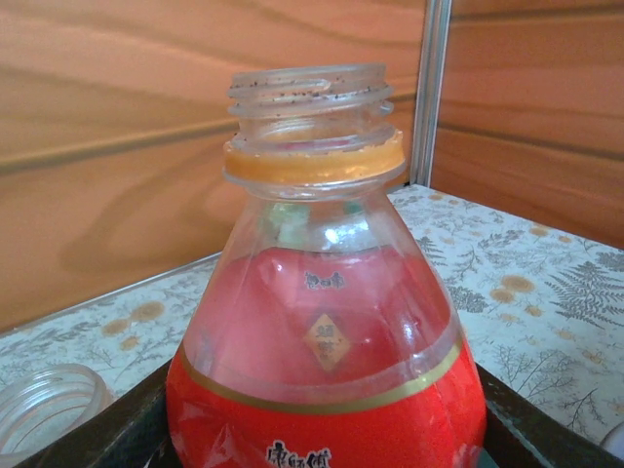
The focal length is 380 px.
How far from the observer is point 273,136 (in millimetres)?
71

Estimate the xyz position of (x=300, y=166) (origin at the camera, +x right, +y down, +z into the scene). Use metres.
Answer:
(-0.002, -0.012, 0.071)

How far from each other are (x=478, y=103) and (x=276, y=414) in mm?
805

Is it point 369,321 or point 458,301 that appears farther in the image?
point 458,301

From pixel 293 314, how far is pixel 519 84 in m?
0.759

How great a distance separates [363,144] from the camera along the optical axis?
7.1 centimetres

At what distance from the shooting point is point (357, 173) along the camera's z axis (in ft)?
0.236

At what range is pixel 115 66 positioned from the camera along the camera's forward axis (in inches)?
18.11

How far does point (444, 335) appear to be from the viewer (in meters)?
0.073

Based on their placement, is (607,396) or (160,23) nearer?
(607,396)

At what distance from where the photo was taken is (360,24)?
2.169 ft

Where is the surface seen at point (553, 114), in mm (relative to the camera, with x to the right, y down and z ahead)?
(409, -201, 639)

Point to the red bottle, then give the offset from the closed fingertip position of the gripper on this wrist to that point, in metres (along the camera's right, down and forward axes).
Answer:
(327, 389), offset (0.001, -0.008, -0.034)

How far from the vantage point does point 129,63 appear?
0.467 metres

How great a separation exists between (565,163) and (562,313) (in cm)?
32.0

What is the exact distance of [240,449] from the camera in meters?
0.062

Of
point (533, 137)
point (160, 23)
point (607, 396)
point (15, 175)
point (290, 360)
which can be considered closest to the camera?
point (290, 360)

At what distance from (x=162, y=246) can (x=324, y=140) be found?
55.7 cm
